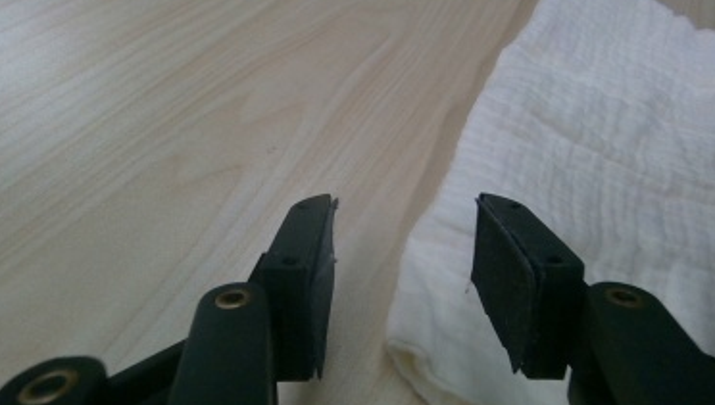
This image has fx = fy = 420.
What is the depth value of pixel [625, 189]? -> Its depth is about 18.6 centimeters.
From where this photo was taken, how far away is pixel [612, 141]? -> The depth is 20.1 centimeters.
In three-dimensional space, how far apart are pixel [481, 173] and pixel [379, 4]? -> Somewhere around 11.6 centimeters.
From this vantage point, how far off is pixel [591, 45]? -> Somewhere near 24.2 centimeters.
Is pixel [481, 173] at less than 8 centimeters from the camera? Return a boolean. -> False
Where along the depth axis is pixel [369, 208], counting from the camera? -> Pixel [369, 208] sits about 15.9 centimeters away.
